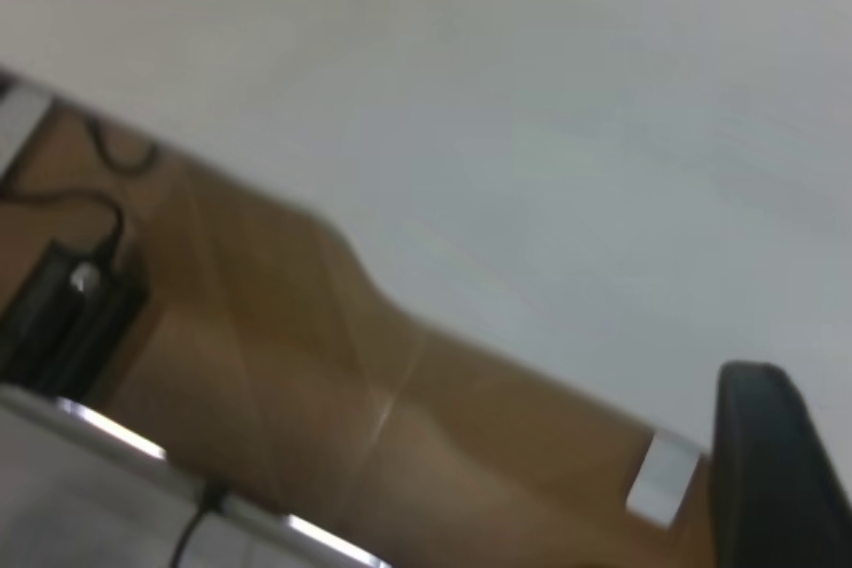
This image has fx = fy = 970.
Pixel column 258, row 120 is 0.0 cm above the table.
